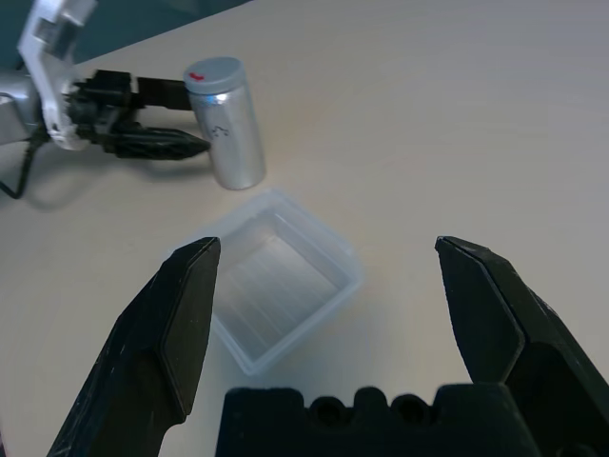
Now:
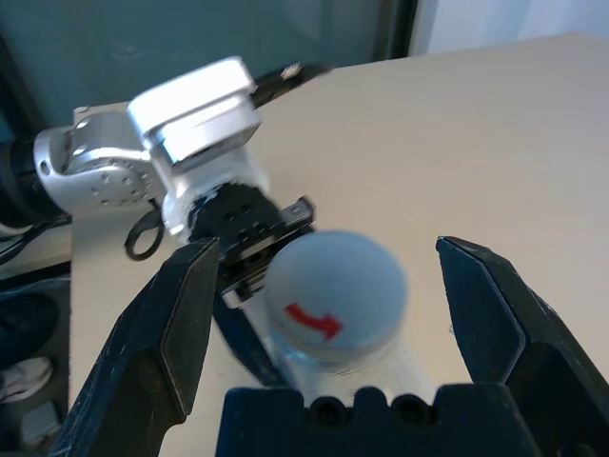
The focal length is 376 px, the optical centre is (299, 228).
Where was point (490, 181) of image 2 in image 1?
[370, 65]
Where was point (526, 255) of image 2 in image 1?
[416, 120]
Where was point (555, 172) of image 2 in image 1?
[429, 41]
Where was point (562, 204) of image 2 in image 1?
[441, 66]
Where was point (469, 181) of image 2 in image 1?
[350, 71]
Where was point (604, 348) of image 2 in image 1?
[499, 176]
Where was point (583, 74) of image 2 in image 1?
out of view
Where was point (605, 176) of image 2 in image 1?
[474, 32]
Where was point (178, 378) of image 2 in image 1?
on the gripper
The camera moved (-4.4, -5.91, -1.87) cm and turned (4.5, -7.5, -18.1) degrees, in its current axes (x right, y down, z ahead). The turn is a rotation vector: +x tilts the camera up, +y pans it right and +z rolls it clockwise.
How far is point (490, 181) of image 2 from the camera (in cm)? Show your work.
Same point in image 1: (370, 65)
Lens distortion: small
With the camera's turn undone = (370, 65) rotated by (-4.5, 7.5, 18.1) degrees = (463, 130)
Shift in y = 130 - 181 = -51 px
Pixels from centre = 130 - 228 = -98 px
Depth = (focal length * move down - pixels from centre * move ahead) / shift = (376 * (-5.91) - (-98) * (-1.87)) / (-51) = (-2222.16 - 183.26) / (-51) = -2405.42 / (-51) = 47.2 cm
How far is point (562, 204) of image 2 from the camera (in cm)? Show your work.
Same point in image 1: (441, 66)
Lens distortion: small
With the camera's turn undone = (441, 66) rotated by (-4.5, 7.5, 18.1) degrees = (537, 151)
Shift in y = 151 - 204 = -53 px
Pixels from centre = 151 - 228 = -77 px
Depth = (focal length * move down - pixels from centre * move ahead) / shift = (376 * (-5.91) - (-77) * (-1.87)) / (-53) = (-2222.16 - 143.99) / (-53) = -2366.15 / (-53) = 44.6 cm
